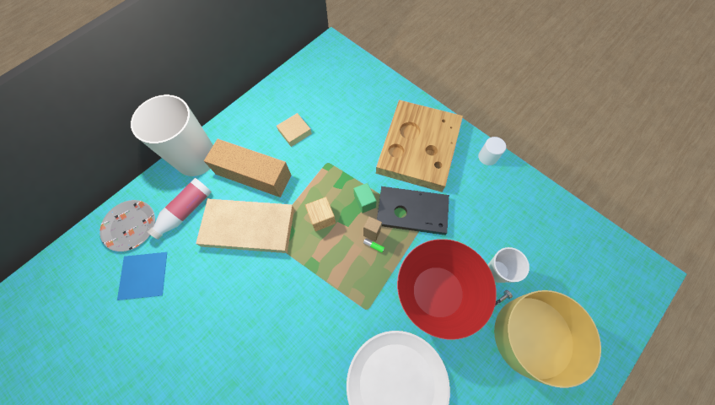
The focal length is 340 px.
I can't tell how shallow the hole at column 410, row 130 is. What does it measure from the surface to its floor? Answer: ~0.014 metres
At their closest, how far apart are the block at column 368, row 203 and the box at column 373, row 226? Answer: ~0.036 metres
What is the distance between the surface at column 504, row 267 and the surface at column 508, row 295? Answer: ~0.067 metres
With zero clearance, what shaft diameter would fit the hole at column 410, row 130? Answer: ~0.054 metres
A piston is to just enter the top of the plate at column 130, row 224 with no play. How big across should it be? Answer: ~0.126 metres
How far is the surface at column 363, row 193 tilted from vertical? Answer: ~90°
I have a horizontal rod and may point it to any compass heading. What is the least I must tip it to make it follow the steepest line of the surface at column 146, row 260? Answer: ~0°
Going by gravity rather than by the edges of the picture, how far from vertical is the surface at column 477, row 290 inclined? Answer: ~29°
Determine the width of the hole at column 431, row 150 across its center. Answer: ~0.031 metres
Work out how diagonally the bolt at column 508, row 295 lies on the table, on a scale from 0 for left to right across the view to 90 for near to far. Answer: ~33°
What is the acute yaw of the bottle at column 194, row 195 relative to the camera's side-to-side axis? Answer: ~53°
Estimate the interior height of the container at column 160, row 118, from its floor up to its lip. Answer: ~0.170 metres
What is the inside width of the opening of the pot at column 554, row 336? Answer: ~0.169 metres
